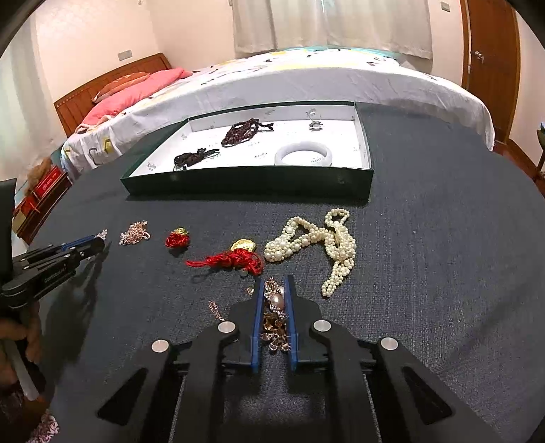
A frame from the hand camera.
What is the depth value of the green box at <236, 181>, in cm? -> The distance between the lens and the green box at <236, 181> is 21.5 cm.
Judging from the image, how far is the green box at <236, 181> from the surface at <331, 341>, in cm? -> The distance separating the green box at <236, 181> and the surface at <331, 341> is roughly 17.9 cm.
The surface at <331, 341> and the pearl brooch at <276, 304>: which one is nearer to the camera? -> When the surface at <331, 341> and the pearl brooch at <276, 304> are compared by distance to the camera, the closer is the surface at <331, 341>.
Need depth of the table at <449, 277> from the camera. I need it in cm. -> Relative to the camera, the table at <449, 277> sits at a depth of 12.3 cm.
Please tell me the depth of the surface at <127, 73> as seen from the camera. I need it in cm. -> Looking through the camera, the surface at <127, 73> is about 125.6 cm away.
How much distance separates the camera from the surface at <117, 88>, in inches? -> The depth of the surface at <117, 88> is 37.6 in.
